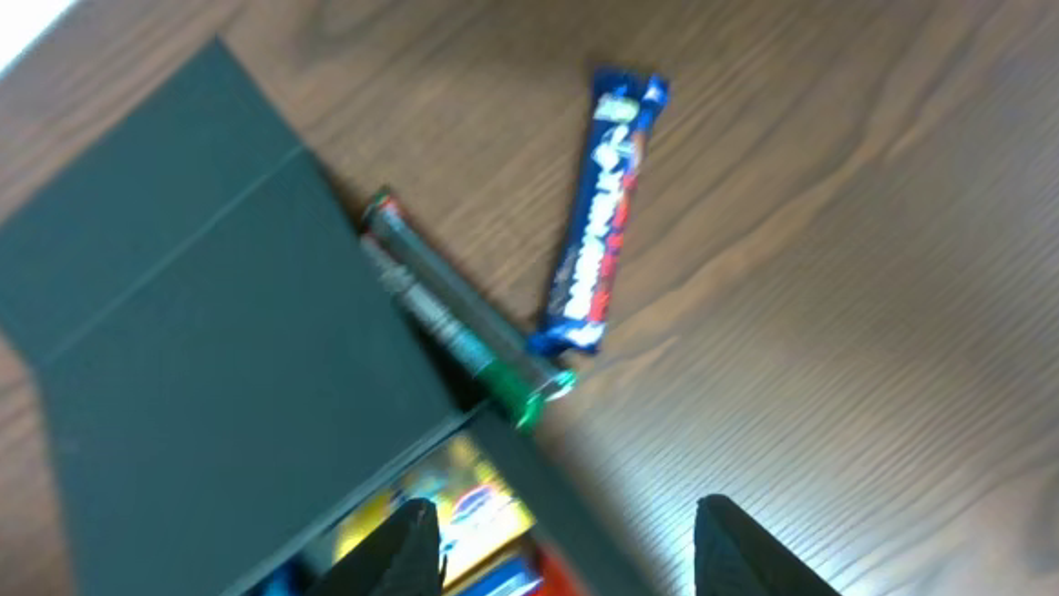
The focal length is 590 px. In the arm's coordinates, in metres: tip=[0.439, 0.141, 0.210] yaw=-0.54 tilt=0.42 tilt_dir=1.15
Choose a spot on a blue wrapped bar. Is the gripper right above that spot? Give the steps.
Blue wrapped bar: pixel (602, 210)
Where the gripper would land: (584, 385)
Gap right in the image ≈ 0.009 m
Gap up in the image ≈ 0.088 m
Image right, in the arm's axes = (cos(yaw), sin(yaw)) = (cos(-0.54), sin(-0.54)) = (0.858, -0.514)
Image up, in the arm's axes = (-sin(yaw), cos(yaw)) = (0.514, 0.858)
Move = gap right × image right + gap up × image up = 0.009 × (0.858, -0.514) + 0.088 × (0.514, 0.858) = (0.053, 0.071) m
Target = tip + move = (0.439, 0.141) + (0.053, 0.071) = (0.492, 0.212) m
Distance to move = √(0.053² + 0.071²) = 0.089 m
Lined up (within 0.02 m)? 0.089 ≥ 0.02, so no
